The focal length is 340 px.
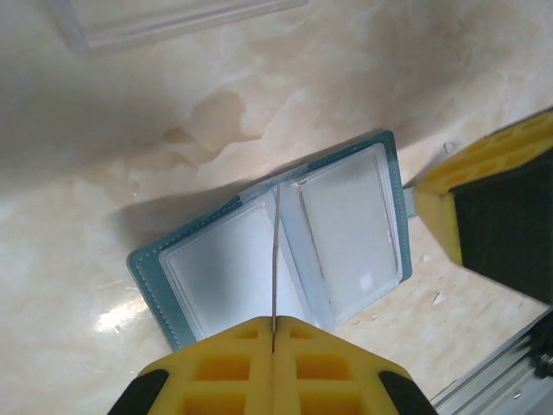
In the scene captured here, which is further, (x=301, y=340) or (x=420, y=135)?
(x=420, y=135)

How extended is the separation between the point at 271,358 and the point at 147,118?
114 millimetres

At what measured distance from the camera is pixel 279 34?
157mm

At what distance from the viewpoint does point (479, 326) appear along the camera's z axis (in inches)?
11.72

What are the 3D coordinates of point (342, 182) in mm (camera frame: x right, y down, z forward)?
(38, -15, 182)

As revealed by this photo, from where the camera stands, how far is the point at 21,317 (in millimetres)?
141

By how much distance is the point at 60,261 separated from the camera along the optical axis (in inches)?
5.60

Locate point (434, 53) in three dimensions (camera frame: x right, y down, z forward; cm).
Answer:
(9.6, -9.2, 19.8)

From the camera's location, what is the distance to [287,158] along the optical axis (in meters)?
0.175

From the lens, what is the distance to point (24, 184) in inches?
5.12

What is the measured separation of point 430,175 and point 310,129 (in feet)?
0.216

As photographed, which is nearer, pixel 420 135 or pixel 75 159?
pixel 75 159

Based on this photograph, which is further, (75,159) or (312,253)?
(312,253)

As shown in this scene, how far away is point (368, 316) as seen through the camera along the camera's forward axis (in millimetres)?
233

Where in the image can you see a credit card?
(274, 281)

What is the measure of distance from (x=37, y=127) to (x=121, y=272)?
2.70 inches

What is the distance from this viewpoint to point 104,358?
0.528 ft

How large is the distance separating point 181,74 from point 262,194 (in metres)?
0.065

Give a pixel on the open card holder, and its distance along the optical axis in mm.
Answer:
(346, 216), 189 mm
